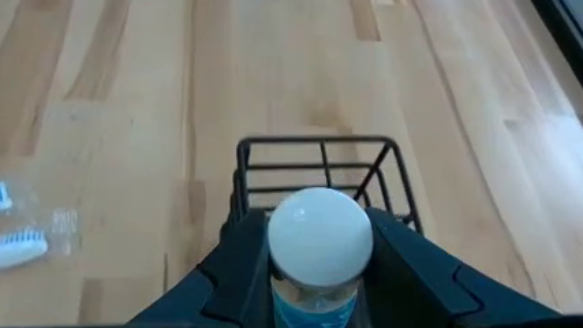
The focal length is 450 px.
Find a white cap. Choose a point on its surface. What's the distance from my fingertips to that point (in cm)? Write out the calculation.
Where the fingertips would meet: at (323, 233), depth ≈ 10.9 cm
White cap: at (320, 234), depth ≈ 9.3 cm
Forward = object depth - fingertip depth = 9.3 - 10.9 = -1.6 cm
Right of the fingertips ≈ -0.2 cm
Down from the fingertips ≈ -0.2 cm
Total distance = √(forward² + right² + down²) = √((-1.6)² + (-0.2)² + (-0.2)²) = 1.6 cm
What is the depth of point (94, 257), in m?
0.256
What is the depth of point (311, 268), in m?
0.089
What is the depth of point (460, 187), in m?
0.321
